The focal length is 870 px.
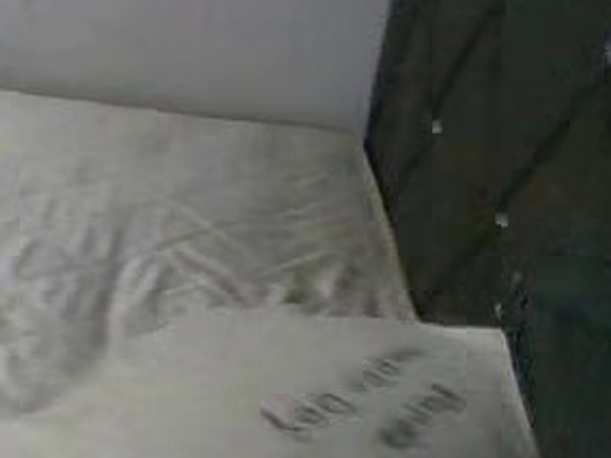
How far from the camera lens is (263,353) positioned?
560 mm

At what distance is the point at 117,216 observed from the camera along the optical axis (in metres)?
1.035

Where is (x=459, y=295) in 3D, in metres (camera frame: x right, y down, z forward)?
(0.135, 0.060, 0.828)

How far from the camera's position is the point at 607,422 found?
0.287 ft

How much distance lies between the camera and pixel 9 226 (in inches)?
38.15

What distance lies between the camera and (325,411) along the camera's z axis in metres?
0.505

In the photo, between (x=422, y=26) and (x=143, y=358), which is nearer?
(x=143, y=358)

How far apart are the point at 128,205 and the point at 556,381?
3.267ft

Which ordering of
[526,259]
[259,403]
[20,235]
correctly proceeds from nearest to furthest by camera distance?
[259,403], [526,259], [20,235]

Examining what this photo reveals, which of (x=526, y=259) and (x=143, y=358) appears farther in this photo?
(x=526, y=259)

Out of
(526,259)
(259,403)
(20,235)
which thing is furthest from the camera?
(20,235)

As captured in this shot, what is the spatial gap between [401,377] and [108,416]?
0.185 meters

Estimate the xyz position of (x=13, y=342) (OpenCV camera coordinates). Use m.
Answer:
(-0.268, 0.105, 0.781)

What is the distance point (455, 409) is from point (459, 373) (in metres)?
0.043

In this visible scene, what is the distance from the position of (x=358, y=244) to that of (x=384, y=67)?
352mm

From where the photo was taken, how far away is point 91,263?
930 millimetres

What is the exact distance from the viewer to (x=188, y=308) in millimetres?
890

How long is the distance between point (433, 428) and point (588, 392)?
0.446 meters

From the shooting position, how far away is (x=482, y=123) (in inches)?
32.88

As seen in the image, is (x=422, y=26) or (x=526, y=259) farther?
(x=422, y=26)

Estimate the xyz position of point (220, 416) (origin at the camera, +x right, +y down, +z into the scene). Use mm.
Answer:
(-47, 103, 482)

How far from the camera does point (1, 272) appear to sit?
0.883m

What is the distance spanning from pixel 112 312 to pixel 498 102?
40.6 cm
